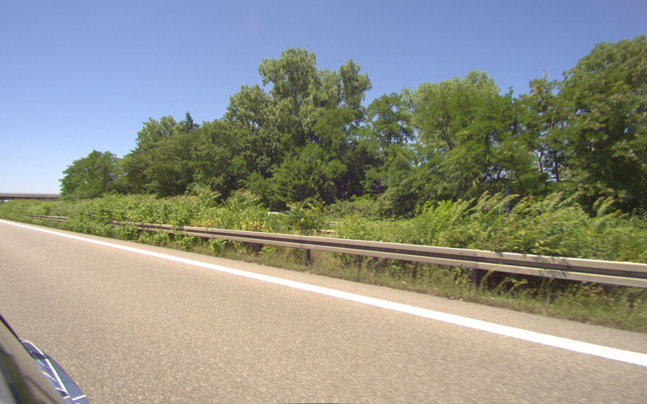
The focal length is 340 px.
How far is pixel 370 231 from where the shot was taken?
7.94 m

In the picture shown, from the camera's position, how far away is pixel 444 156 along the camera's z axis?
31327 millimetres

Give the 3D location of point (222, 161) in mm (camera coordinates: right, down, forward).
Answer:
(-16959, -6709, 59546)

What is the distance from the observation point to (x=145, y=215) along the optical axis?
14.6m

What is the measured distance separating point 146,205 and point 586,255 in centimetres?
1603

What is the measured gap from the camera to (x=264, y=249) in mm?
12019

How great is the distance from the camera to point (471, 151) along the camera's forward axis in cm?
2763

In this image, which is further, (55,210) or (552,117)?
(552,117)

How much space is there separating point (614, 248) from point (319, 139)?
163 ft

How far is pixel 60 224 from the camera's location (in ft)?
74.6

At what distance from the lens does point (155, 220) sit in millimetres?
14071

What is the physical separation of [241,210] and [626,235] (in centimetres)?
993

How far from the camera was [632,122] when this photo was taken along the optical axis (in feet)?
80.5

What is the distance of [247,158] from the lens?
51.5 metres

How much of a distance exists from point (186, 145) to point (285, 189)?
30.8 metres

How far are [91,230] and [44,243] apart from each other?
4370mm

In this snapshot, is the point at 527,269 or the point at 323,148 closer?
the point at 527,269

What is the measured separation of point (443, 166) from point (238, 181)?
41.7m

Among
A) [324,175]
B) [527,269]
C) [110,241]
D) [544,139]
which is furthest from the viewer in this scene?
[324,175]

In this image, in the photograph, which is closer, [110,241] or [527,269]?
[527,269]

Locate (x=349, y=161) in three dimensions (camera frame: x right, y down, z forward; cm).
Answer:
(428, -539, 4672)

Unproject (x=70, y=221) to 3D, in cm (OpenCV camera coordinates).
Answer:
(-1529, 123, 2073)

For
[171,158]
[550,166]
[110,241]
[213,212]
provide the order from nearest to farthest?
1. [213,212]
2. [110,241]
3. [550,166]
4. [171,158]
